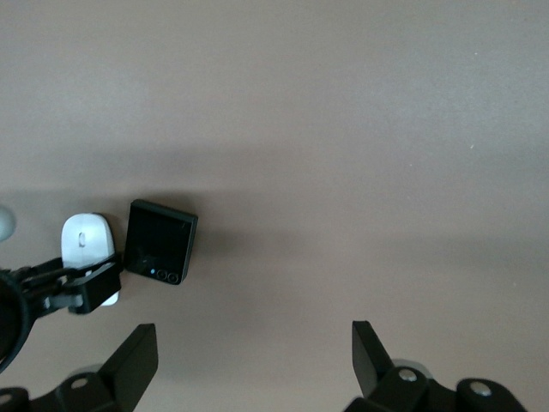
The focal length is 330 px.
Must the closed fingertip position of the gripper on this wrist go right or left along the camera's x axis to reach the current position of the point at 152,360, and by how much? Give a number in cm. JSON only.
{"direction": "left", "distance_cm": 4.4}

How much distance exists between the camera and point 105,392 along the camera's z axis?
99 millimetres

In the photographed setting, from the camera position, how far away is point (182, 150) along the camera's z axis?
349 mm

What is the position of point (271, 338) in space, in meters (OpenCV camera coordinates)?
(-0.006, 0.153, 0.387)

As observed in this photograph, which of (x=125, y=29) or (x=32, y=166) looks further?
(x=32, y=166)

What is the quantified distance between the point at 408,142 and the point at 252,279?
0.22 m

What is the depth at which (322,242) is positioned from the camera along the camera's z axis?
0.35 metres

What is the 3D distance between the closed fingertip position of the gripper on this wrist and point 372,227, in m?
0.21

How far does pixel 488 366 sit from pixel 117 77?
0.50m

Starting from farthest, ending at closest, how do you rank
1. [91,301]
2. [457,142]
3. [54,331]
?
[54,331] → [457,142] → [91,301]

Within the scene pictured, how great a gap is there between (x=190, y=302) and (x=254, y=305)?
0.08 m

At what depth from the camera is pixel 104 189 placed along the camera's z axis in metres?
0.37

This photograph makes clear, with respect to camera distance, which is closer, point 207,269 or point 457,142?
point 457,142

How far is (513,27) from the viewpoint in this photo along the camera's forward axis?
28.7cm

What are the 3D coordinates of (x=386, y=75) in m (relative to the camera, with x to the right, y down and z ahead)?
(0.103, -0.123, 0.308)

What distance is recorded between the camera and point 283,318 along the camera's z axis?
0.38 m

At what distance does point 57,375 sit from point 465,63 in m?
0.60

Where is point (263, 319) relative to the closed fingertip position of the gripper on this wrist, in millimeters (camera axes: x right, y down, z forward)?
(-4, 70, 218)

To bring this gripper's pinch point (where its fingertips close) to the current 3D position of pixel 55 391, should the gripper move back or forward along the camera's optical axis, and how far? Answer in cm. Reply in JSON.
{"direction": "back", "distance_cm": 6.3}

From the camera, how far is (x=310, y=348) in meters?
0.38

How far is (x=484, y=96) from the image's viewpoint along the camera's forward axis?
0.991 ft

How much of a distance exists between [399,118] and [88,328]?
43.9 centimetres

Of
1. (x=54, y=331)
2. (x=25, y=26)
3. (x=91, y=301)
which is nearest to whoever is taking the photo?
(x=91, y=301)

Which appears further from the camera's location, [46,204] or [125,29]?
[46,204]

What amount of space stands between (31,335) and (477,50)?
0.60 m

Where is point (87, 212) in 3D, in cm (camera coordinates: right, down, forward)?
(-21.7, 0.6, 38.0)

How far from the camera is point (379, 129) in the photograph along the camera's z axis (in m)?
0.32
